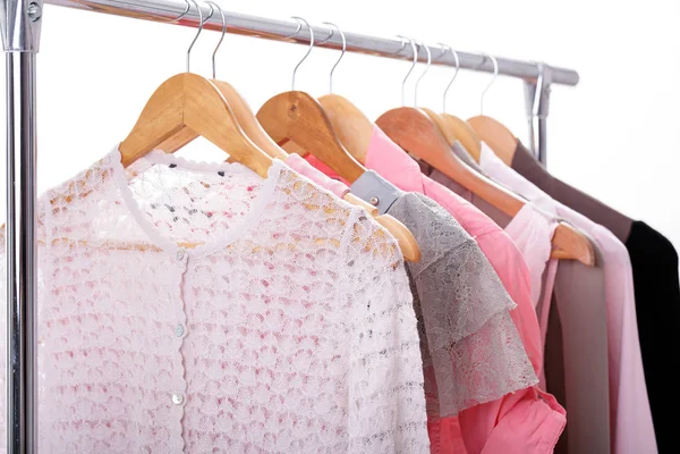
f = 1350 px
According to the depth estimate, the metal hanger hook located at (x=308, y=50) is 1.6 metres from the camera.
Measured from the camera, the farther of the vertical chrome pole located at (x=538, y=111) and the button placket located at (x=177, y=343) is the vertical chrome pole.
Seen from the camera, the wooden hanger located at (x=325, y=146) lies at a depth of 1.6 metres.
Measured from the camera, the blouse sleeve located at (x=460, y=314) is 1.5 metres away.
